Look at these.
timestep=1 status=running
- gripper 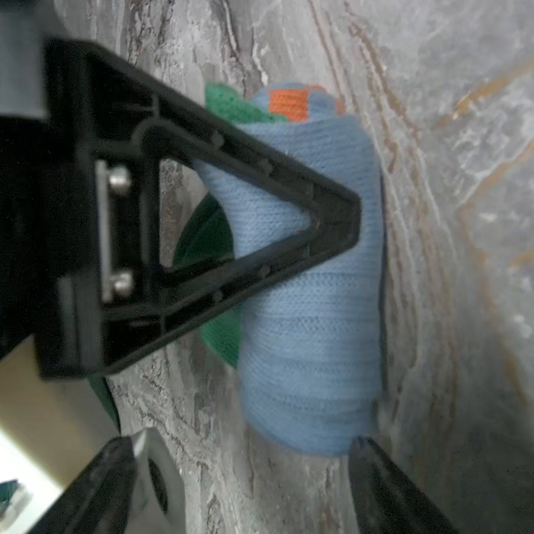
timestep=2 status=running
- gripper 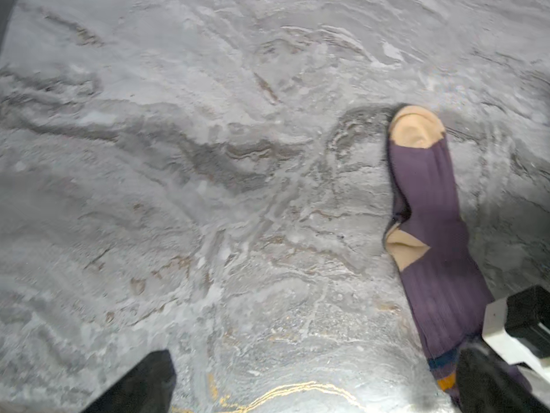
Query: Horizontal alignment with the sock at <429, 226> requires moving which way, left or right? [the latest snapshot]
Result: right
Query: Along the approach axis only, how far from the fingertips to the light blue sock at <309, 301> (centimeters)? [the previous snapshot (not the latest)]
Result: 2.0
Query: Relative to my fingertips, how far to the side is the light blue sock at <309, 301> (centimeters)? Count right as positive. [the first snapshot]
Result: 2.0
